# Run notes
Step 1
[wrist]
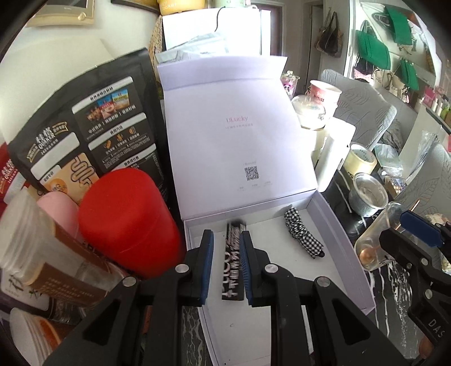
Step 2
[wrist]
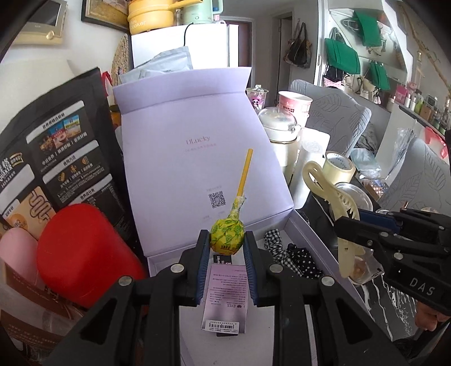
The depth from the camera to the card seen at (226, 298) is 17.1 centimetres.
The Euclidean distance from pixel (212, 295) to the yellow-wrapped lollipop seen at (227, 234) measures 11.3 centimetres.
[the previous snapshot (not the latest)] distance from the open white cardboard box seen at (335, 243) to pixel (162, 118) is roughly 31.9 centimetres
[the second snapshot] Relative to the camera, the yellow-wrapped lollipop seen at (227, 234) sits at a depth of 11.0 centimetres.
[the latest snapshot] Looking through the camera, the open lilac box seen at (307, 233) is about 22.3 centimetres away.
